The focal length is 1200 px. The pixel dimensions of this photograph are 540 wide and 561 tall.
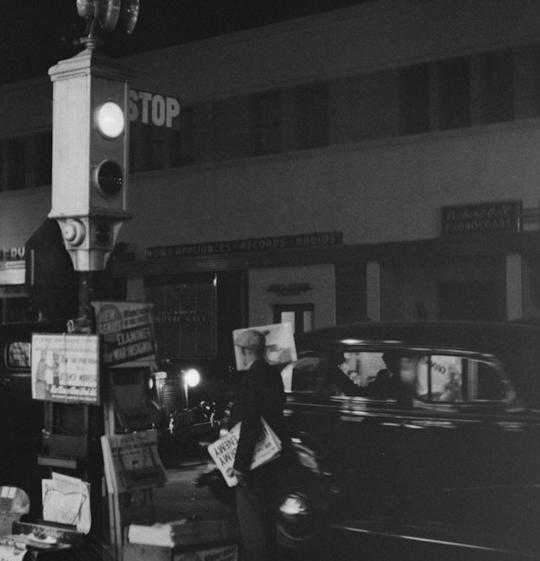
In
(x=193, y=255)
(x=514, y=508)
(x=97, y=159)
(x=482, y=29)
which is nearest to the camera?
(x=97, y=159)

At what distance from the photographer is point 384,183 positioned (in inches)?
1086

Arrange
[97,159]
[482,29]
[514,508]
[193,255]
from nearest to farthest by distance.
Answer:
[97,159] → [514,508] → [482,29] → [193,255]

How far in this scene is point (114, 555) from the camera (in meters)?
6.90

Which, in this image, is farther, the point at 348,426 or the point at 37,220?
the point at 37,220

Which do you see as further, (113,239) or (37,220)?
(37,220)

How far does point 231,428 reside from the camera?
29.1ft

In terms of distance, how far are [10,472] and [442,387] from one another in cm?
813

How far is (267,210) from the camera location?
2963 centimetres

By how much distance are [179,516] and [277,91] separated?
63.9ft

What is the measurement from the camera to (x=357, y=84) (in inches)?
1111

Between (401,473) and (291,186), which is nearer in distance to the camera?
(401,473)

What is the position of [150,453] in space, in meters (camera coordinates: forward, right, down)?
(7.03, -0.71, 1.02)

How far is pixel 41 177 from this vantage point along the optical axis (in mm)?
35185

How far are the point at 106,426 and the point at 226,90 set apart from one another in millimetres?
24419

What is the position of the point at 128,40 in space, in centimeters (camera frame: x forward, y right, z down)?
(3340, -397, -673)

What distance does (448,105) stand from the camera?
1052 inches

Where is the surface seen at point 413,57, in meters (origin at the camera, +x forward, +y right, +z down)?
(27.19, 3.23, -5.02)

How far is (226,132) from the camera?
30619mm

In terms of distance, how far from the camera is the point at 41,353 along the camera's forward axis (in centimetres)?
703

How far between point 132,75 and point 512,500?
394cm

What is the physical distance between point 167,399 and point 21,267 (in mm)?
20449

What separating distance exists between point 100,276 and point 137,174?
25759 millimetres
